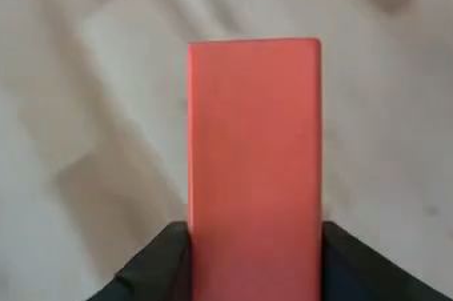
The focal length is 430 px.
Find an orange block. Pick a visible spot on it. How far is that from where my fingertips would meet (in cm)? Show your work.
Where the fingertips would meet: at (252, 246), depth ≈ 11.0 cm
Orange block: at (255, 77), depth ≈ 9.5 cm
Ahead = object depth - fingertip depth = 9.5 - 11.0 = -1.5 cm
Right of the fingertips ≈ -0.1 cm
Down from the fingertips ≈ -3.9 cm
Straight-line distance = √(ahead² + right² + down²) = √((-1.5)² + (-0.1)² + (-3.9)²) = 4.2 cm
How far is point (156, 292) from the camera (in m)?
0.070
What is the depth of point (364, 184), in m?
0.154
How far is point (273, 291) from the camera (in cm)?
9.4
